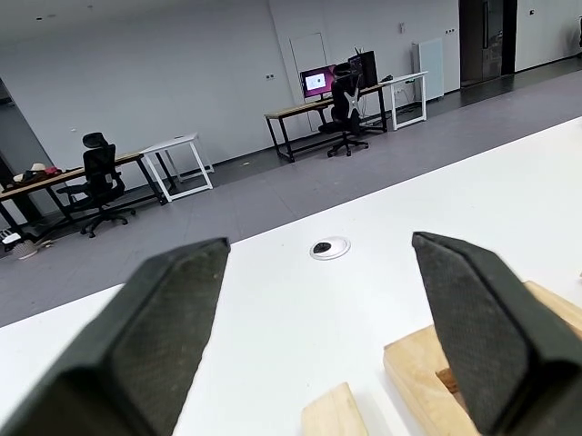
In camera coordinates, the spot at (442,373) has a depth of 18.0 cm.
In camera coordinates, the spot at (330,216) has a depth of 48.5 cm.
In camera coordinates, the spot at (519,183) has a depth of 45.2 cm.
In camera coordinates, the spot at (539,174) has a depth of 46.2 cm.
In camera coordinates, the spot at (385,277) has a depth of 31.9 cm.
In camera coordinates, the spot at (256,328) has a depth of 29.0 cm.
